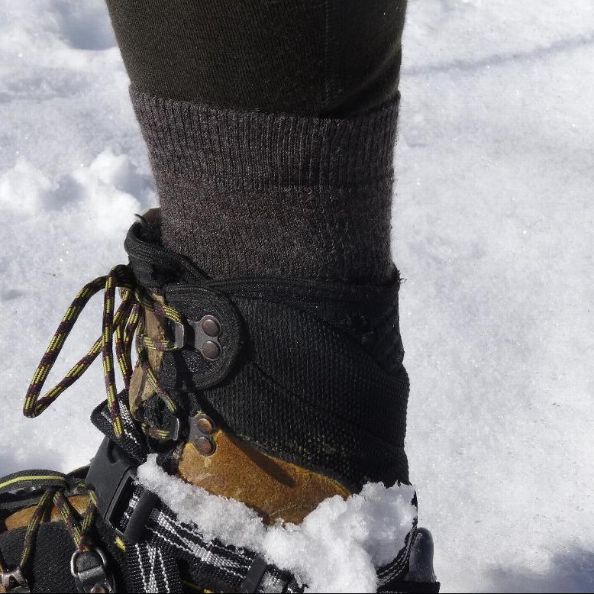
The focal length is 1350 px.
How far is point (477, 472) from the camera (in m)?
0.832
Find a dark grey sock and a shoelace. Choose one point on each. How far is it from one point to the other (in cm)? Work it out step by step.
Dark grey sock: at (273, 188), depth: about 57.7 cm
Shoelace: at (104, 344), depth: about 62.6 cm
Gap in the image plane: about 10.5 cm
Depth gap = 62.6 - 57.7 = 4.9 cm
Distance = sqrt(gap in the image plane^2 + depth gap^2) = sqrt(10.5^2 + 4.9^2) = 11.6 cm
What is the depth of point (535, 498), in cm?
81.9
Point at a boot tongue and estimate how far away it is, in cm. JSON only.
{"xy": [156, 256], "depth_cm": 60.1}
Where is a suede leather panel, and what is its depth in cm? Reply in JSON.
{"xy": [258, 479], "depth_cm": 59.8}
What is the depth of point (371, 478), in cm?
61.0
